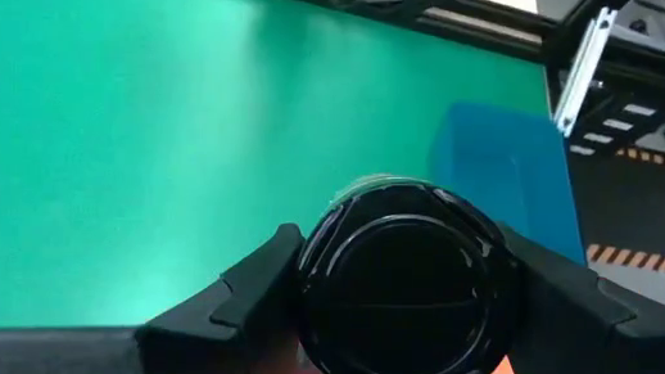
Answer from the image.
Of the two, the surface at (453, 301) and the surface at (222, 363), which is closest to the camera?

The surface at (222, 363) is in front.

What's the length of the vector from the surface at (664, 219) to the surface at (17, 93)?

About 73.9 inches.

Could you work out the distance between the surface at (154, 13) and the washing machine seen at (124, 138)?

I don't see a washing machine.

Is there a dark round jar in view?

Yep

